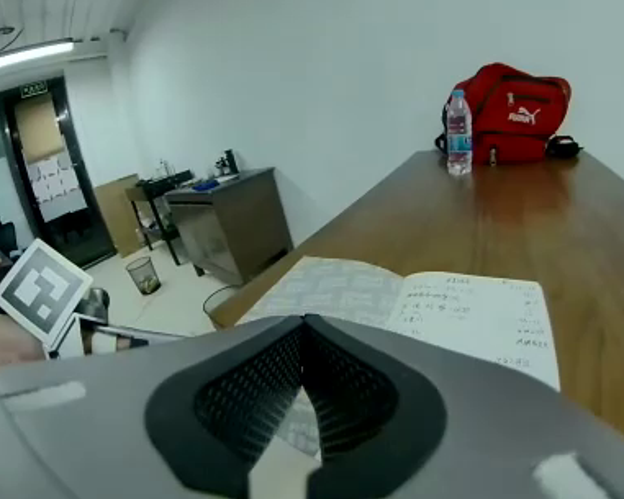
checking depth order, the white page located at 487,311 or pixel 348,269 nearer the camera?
the white page located at 487,311
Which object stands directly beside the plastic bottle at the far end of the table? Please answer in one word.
Backpack
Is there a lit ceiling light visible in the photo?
Yes, a lit ceiling light is visible in the upper left of the photo.
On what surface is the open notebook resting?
The open notebook is resting on a brown wooden table.
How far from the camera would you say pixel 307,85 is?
about 104.4 centimeters
